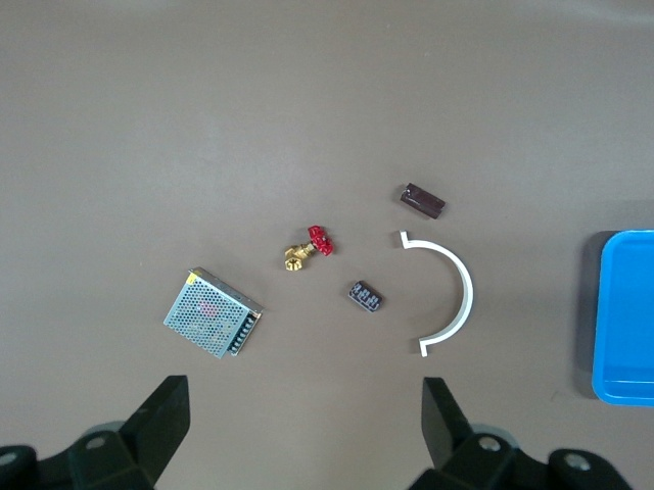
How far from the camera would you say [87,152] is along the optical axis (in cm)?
64.6

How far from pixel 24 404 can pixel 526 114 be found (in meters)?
0.980

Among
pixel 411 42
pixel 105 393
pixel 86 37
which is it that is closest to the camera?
pixel 411 42

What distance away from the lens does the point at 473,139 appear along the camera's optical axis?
0.591m

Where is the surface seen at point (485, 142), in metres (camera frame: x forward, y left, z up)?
(0.591, -0.233, 0.160)

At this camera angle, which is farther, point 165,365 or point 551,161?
point 165,365

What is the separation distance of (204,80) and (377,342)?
0.498m

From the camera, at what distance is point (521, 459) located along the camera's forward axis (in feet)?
0.338

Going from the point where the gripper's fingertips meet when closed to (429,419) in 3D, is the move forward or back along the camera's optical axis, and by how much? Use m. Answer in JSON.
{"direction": "back", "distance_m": 0.024}

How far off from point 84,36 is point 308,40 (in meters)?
0.359

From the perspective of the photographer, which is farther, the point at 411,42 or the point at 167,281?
the point at 167,281

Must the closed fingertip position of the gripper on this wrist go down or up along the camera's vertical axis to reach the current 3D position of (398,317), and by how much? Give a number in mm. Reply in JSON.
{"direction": "down", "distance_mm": 48}

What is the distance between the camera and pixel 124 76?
62.6 cm

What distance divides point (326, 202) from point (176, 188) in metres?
0.246

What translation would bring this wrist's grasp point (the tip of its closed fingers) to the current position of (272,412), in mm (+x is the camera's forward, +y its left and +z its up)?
(510, 89, -217)

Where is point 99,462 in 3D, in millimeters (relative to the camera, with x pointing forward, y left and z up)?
(96, 56, -52)

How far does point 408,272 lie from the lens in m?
0.624

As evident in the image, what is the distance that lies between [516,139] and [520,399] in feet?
1.344

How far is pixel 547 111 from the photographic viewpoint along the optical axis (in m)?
0.578

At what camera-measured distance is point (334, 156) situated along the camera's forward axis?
2.010 ft

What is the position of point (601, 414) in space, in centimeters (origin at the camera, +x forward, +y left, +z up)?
(62.3, -43.0, -26.3)

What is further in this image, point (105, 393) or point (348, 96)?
point (105, 393)

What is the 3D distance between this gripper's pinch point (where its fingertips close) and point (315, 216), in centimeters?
47.6

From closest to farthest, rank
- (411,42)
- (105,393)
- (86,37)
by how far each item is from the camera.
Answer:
(411,42), (86,37), (105,393)

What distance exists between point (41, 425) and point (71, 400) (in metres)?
0.078

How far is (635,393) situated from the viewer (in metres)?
0.593

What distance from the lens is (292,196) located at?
0.626 m
